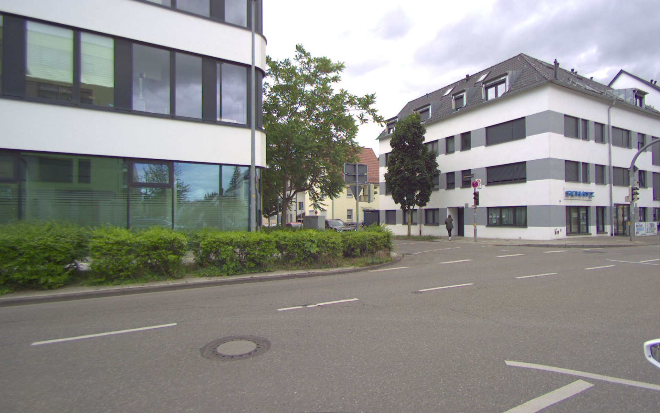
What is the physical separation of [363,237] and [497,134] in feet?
55.6

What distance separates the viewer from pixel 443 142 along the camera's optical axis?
27610 mm

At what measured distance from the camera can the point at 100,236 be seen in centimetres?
764

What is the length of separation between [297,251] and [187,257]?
339 centimetres

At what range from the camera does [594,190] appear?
2319 cm

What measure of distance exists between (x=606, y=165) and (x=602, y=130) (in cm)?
239

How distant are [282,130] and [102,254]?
918cm

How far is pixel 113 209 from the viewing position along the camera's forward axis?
1096 cm

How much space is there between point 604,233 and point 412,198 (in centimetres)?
1262

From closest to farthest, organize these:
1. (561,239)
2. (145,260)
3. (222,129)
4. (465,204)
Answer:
(145,260), (222,129), (561,239), (465,204)

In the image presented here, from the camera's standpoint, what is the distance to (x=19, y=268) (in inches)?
270

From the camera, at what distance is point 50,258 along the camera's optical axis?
7.21 metres

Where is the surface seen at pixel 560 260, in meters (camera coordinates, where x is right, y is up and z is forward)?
(7.21, -1.56, 10.73)

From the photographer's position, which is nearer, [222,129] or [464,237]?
[222,129]

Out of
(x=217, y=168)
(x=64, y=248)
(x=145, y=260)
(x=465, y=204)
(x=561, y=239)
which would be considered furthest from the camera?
(x=465, y=204)

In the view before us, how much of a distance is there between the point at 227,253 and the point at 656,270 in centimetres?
1106

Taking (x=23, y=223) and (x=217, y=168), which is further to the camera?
(x=217, y=168)

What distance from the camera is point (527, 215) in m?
21.5

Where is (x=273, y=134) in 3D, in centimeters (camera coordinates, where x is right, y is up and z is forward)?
(-279, 337, 1592)

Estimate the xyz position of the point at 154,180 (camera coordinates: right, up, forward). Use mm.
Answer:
(-6074, 926, 11549)

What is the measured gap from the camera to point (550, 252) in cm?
1297

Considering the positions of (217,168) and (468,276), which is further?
(217,168)

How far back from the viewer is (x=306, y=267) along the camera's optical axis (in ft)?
32.3
